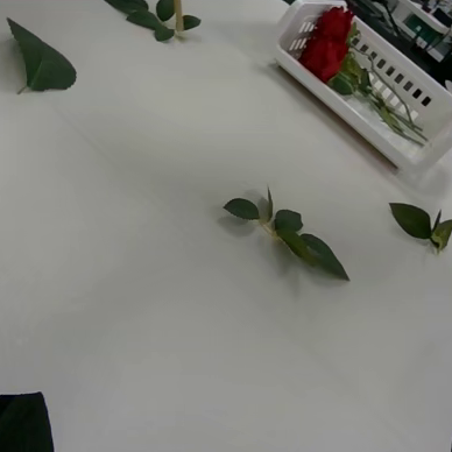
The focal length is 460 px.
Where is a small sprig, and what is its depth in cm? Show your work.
Pixel: (417, 223)
Endpoints: (392, 203), (449, 238)
Span in the image = √((449 - 392)² + (238 - 203)²) = 67 px
Actual span ≈ 10.1 cm
Distance from the camera = focal length × actual span / span in the image = 460 × 10.1 / 67 = 69.3 cm
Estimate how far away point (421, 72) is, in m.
0.95
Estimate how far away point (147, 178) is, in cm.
45.9
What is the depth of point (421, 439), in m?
0.41
